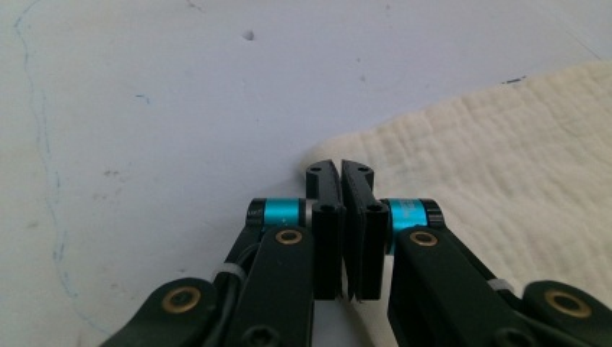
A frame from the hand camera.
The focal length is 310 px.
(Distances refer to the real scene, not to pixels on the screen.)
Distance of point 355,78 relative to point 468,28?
about 8.9 cm
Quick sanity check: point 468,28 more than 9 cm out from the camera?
yes
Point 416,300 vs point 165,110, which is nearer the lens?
point 416,300
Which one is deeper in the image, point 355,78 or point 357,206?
point 355,78
